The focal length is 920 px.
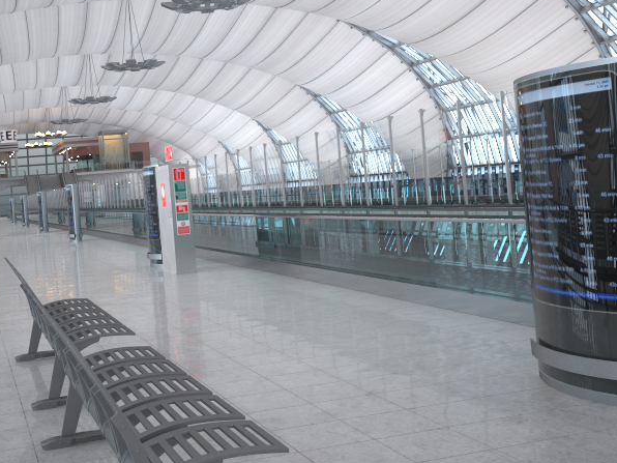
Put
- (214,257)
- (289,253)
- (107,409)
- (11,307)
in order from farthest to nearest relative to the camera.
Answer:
(214,257) > (289,253) > (11,307) > (107,409)

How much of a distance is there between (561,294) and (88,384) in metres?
2.89

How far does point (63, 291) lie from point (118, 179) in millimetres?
23402

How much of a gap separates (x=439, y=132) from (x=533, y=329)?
4.94 metres

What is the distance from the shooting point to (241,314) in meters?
9.83

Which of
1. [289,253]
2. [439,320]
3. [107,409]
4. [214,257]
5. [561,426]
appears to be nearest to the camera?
[107,409]

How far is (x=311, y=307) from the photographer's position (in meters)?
10.0

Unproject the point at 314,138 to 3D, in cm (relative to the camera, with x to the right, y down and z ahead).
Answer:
(10, -166, 1634)

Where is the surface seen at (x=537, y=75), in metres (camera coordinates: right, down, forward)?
(1.34, -0.92, 5.46)

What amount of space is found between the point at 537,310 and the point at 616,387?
2.53ft

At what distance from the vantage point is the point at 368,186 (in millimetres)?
14438

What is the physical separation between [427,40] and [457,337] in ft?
153

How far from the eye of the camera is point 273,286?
12.3 meters

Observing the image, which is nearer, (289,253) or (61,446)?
(61,446)

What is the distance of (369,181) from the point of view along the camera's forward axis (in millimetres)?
14394

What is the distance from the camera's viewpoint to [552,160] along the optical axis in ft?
17.7

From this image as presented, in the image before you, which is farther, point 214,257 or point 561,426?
point 214,257

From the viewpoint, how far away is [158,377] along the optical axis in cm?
446

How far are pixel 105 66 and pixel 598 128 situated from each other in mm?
52822

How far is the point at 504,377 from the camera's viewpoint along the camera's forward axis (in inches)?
240

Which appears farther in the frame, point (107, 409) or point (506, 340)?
point (506, 340)

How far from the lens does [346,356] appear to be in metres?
7.12

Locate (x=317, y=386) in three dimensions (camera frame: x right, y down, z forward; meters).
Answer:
(0.05, 1.02, 6.16)
